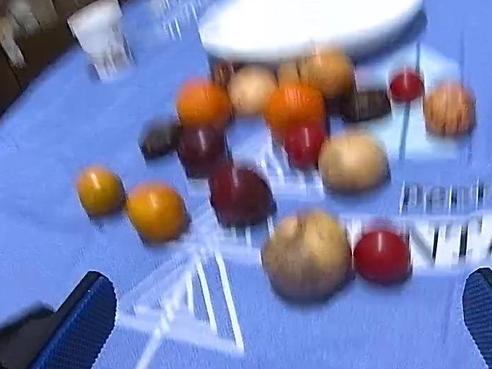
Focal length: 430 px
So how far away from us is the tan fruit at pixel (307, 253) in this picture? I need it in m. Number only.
0.204
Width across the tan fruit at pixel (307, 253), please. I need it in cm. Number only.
4.4
